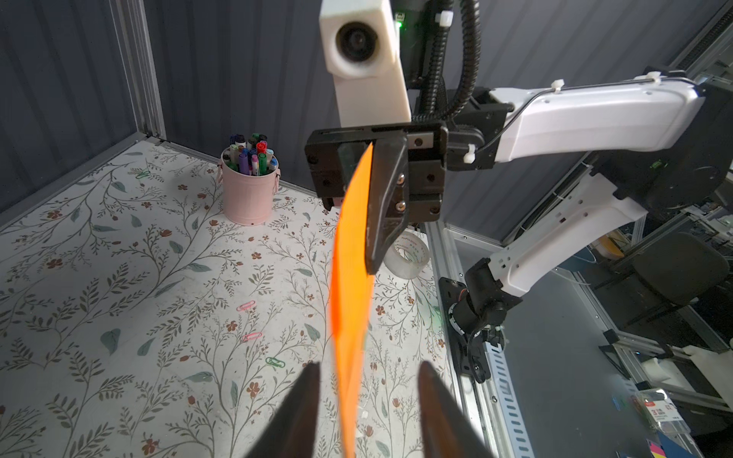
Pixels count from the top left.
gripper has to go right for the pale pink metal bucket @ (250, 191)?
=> no
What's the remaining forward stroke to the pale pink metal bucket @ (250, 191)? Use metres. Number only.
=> 0.378
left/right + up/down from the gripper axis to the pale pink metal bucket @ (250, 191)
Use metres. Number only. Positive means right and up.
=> (-0.207, -0.066)
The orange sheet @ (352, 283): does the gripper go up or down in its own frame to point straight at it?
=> up
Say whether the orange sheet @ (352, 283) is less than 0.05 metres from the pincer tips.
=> yes
